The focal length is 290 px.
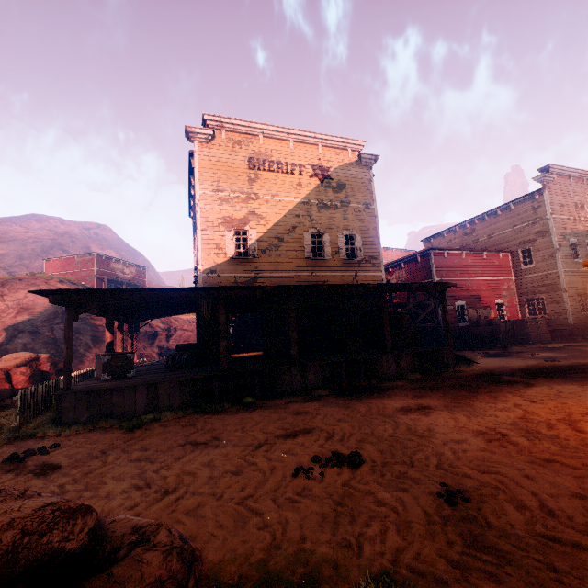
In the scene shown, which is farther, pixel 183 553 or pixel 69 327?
pixel 69 327

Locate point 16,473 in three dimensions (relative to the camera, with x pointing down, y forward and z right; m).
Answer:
(3.20, 5.23, -4.94)

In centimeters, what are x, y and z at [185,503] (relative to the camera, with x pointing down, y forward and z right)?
(272, 382, -142)

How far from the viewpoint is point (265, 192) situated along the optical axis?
1507 centimetres

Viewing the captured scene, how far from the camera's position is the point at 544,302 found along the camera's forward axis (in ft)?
71.2

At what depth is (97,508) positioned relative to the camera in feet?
12.6

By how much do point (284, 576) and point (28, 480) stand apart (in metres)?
4.94

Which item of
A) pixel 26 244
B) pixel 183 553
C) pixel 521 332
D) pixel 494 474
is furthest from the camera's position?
pixel 26 244

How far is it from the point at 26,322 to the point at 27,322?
0.11m

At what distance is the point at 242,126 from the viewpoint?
49.0ft

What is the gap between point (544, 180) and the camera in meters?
21.4

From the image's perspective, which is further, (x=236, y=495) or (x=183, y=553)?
(x=236, y=495)

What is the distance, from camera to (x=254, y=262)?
1433 centimetres

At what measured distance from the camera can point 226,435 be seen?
21.0 ft

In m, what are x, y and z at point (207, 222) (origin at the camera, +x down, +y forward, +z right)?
(-3.35, 13.84, -4.09)

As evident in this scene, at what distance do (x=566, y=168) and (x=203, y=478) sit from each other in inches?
1214

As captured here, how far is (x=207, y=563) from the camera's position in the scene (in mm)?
2756

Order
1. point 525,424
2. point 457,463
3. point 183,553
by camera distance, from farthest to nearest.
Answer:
point 525,424
point 457,463
point 183,553

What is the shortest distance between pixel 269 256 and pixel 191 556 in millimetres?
13582

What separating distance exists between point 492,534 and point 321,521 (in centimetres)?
170

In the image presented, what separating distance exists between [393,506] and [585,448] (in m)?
3.48

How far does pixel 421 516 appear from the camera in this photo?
126 inches
